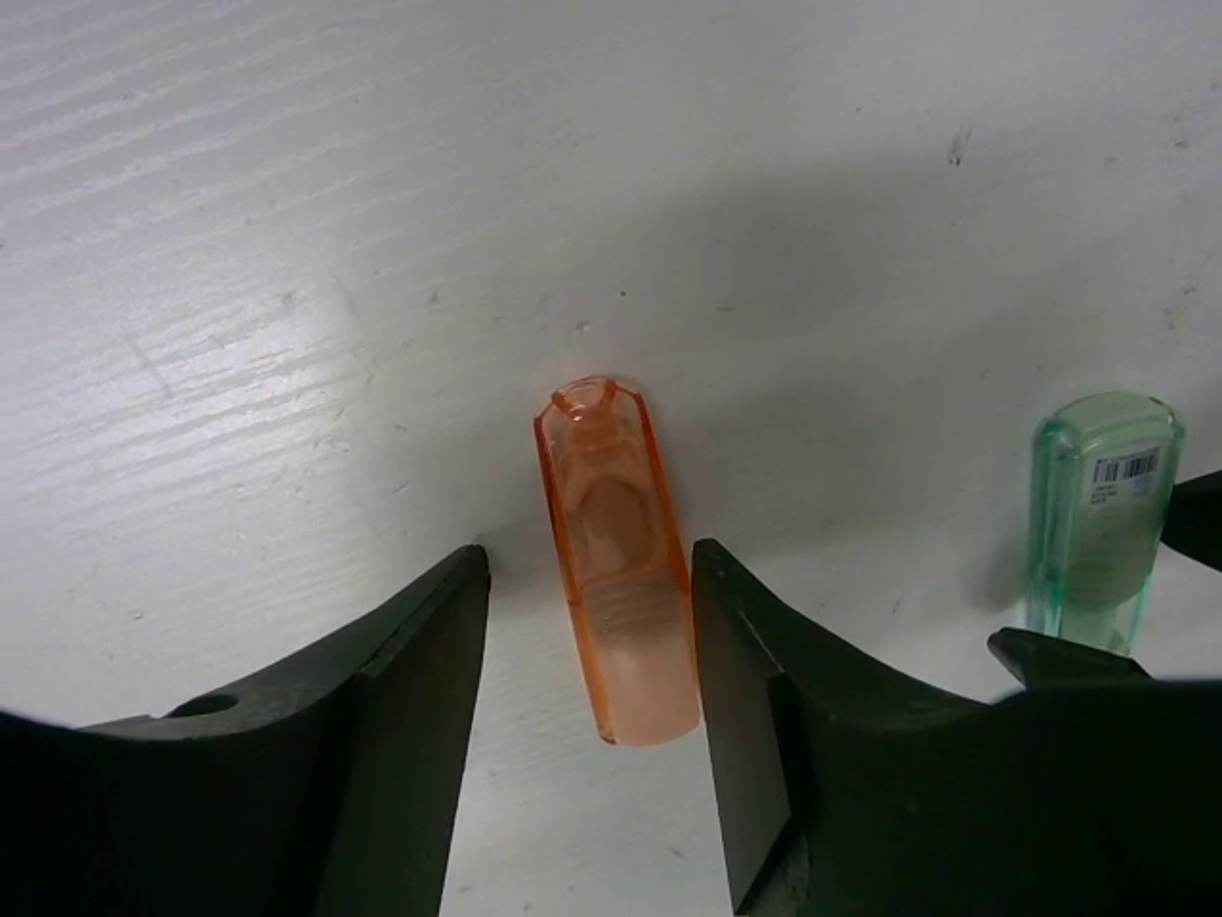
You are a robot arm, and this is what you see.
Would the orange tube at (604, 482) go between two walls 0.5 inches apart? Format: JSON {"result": false}
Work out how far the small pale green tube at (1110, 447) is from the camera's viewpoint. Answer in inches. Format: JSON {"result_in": 5.9}
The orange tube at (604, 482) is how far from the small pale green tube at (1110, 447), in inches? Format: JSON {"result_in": 4.0}
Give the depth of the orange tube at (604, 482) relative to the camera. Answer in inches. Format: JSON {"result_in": 5.4}
